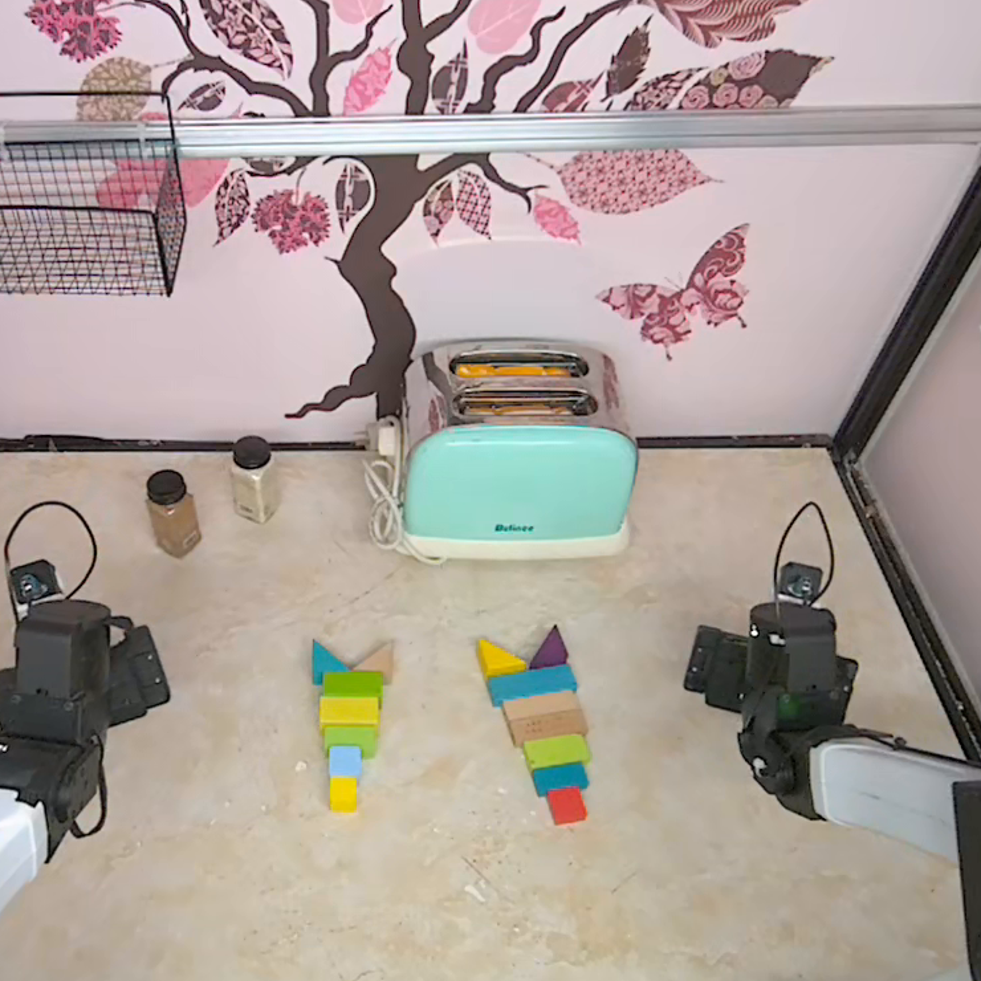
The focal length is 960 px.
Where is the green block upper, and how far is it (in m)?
(336, 687), 1.016 m
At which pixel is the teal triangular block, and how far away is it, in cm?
(324, 663), 102.0 cm
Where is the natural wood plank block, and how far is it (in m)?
(526, 721), 0.974 m
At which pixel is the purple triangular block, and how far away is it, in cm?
(550, 654), 101.1 cm
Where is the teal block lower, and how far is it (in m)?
(549, 778), 0.943 m
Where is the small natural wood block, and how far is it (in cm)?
(381, 660), 102.0 cm
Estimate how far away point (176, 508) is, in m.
1.068
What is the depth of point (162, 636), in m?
1.068
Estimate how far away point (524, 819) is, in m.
0.921
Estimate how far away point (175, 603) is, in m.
1.095
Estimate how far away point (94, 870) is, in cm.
89.5
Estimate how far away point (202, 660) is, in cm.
104.4
